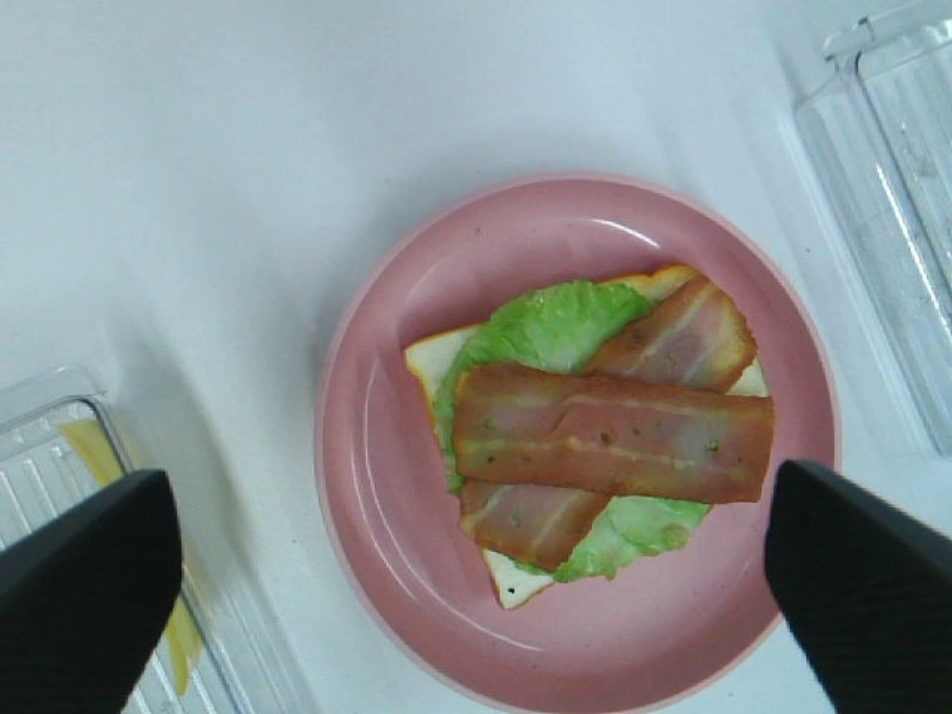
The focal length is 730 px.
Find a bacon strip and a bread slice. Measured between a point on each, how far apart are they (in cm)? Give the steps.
Bacon strip: pixel (606, 435), depth ≈ 28.1 cm
Bread slice: pixel (432, 356), depth ≈ 28.5 cm
Difference across the image ≈ 7.3 cm
Depth difference = 28.5 − 28.1 = 0.4 cm
Distance = √(difference across the image² + depth difference²) = √(7.3² + 0.4²) = 7.3 cm
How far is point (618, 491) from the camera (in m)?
0.282
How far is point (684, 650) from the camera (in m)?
0.304
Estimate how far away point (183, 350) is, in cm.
29.7
